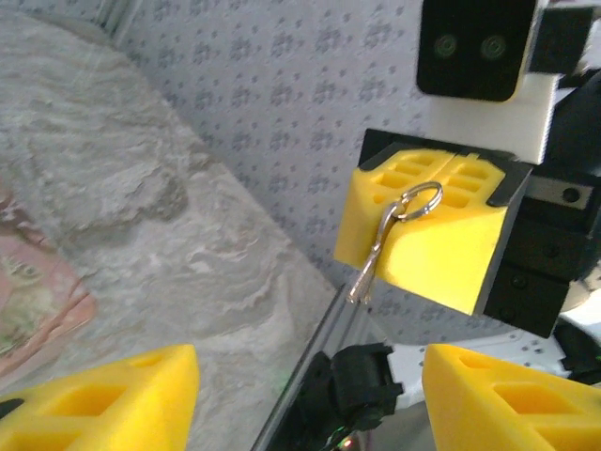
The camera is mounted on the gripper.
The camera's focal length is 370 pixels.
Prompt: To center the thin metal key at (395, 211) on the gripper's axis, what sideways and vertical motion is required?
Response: right: 0.9 in, up: 1.2 in

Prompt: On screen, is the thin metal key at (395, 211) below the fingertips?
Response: nope

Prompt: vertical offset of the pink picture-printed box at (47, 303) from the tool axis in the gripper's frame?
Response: down: 4.2 in

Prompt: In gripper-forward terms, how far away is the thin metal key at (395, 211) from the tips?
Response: ~1.0 in

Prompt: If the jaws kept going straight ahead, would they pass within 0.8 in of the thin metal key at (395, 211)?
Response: nope

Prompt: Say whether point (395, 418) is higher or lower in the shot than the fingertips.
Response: lower

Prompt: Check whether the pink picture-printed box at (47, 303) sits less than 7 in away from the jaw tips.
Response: nope

